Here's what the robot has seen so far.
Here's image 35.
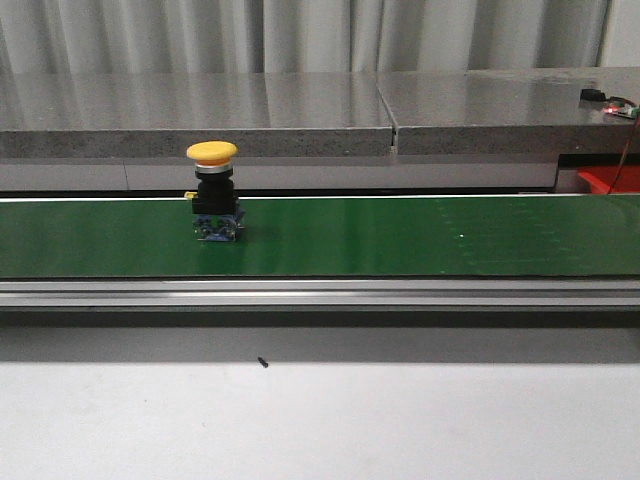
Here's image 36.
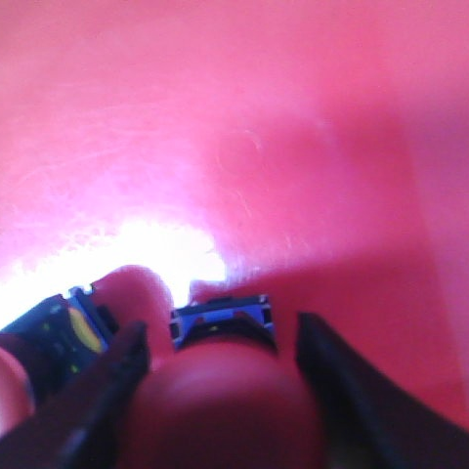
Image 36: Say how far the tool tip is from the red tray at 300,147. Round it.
3 inches

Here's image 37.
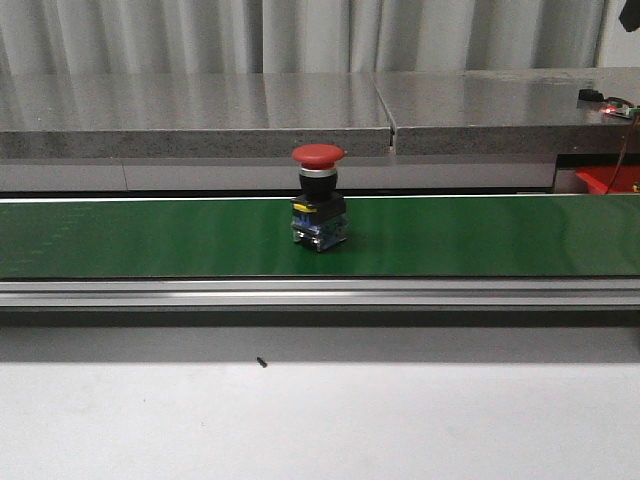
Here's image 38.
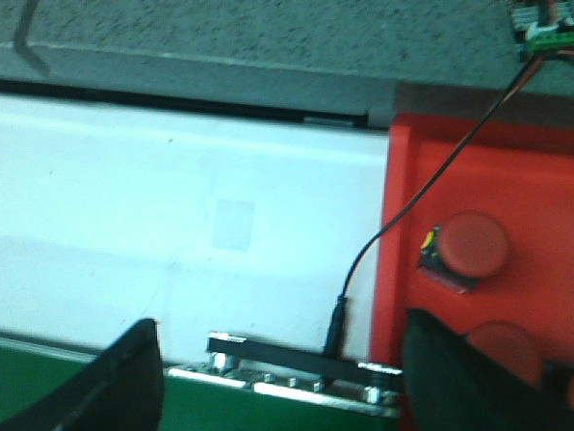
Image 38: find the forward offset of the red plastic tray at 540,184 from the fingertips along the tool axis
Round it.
9 inches

